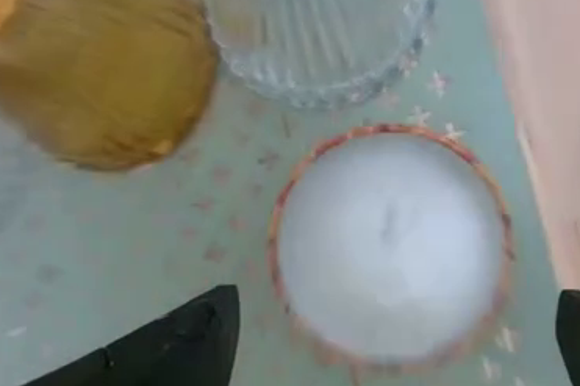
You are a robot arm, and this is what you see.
In the end effector frame, the vertical misalignment between the approach axis and the round white tealight candle is 0.8 centimetres up.
For the fingertips to be even with the round white tealight candle, the arm must advance 1.7 centimetres.
